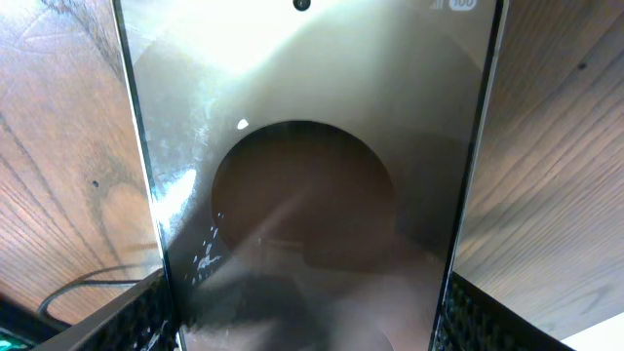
What is the depth value of point (x=610, y=240)? Measure in cm. approx. 27.9 cm
How far into the scene is point (x=333, y=258), counting from the camera? Measure in cm. approx. 8.5 cm
Give me the depth of point (x=227, y=42). Measure in cm. approx. 7.0 cm
From where this photo was taken, how far away is point (x=194, y=266)? Measure in cm. approx. 8.5 cm
